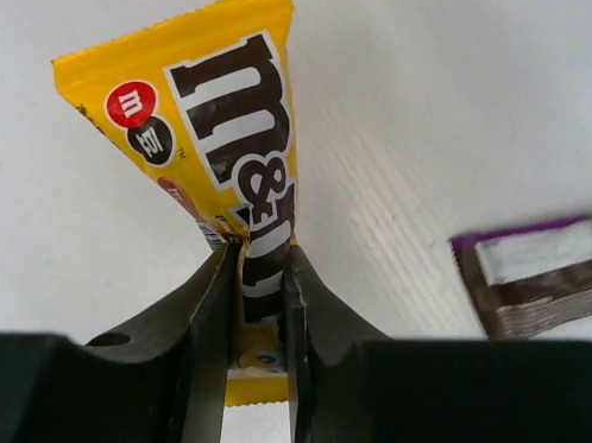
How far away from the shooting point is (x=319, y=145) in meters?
0.25

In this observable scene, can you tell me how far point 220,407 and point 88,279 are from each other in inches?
7.26

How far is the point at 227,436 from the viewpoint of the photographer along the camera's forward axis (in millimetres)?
265

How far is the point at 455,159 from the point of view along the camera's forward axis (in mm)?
248

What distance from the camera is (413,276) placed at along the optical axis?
0.829 feet

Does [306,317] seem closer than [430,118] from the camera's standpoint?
Yes

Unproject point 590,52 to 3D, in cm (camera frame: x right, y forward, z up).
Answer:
(15.3, 24.1, 8.8)

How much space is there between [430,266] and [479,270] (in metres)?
0.02

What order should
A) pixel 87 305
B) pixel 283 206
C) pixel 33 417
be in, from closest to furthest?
pixel 33 417, pixel 283 206, pixel 87 305

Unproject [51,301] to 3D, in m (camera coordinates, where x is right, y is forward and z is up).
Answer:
(-0.143, 0.268, -0.047)

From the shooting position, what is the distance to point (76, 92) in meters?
0.11

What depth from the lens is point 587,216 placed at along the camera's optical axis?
242mm

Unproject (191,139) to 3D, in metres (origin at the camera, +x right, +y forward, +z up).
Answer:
(-0.026, 0.116, 0.021)

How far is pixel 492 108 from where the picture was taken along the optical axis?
246 millimetres

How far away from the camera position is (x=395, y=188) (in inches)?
9.89

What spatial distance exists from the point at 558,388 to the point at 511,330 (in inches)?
9.17

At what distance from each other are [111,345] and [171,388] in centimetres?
1.4

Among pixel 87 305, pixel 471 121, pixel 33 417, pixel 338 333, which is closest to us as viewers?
pixel 33 417

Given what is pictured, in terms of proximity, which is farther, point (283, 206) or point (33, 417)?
point (283, 206)

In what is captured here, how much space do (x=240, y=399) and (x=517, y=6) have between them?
236 millimetres

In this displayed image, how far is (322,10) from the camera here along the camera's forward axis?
25.0cm

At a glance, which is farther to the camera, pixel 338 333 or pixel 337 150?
pixel 337 150

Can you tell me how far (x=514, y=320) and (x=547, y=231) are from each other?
4.8 centimetres
